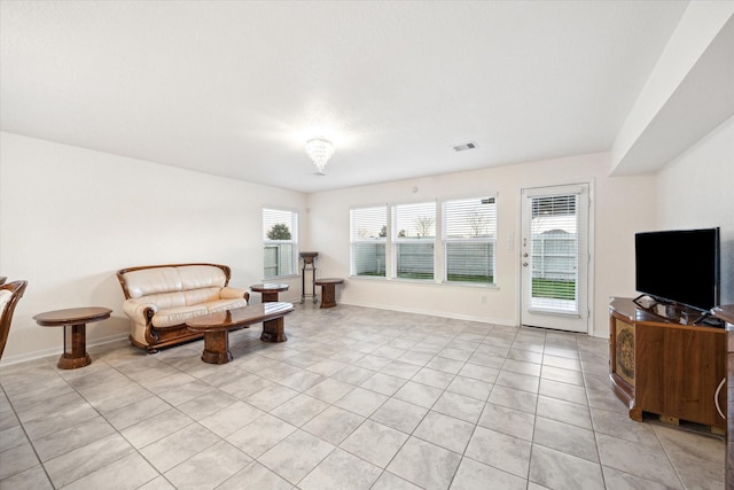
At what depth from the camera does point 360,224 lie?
6.20 meters

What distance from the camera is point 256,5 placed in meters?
1.52

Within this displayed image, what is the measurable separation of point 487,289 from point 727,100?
3328 mm

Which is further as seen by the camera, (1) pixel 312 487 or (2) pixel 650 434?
(2) pixel 650 434

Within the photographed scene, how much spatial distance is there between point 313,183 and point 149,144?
8.88ft

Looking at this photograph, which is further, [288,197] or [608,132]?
[288,197]

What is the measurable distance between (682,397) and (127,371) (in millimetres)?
4702

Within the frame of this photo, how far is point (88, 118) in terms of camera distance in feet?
9.30

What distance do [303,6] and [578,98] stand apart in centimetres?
230

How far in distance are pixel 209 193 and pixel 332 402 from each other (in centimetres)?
418

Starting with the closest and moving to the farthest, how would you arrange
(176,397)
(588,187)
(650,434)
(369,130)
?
1. (650,434)
2. (176,397)
3. (369,130)
4. (588,187)

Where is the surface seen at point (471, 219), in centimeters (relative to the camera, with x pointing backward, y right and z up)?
(-490, 177, 42)

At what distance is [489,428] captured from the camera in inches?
79.4

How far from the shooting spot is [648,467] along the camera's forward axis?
1644 mm

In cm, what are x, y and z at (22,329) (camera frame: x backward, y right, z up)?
(-325, -385, -95)

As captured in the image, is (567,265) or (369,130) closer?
(369,130)

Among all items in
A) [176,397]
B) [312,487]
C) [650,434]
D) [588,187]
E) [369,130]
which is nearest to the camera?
[312,487]

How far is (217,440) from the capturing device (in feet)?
6.26

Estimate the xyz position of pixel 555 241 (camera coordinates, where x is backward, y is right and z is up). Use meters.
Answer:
(-4.20, 2.72, 0.05)

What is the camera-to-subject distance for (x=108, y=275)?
3879 millimetres

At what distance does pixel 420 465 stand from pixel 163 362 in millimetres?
2988

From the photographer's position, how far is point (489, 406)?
2283 millimetres

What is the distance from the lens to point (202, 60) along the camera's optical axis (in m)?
1.97
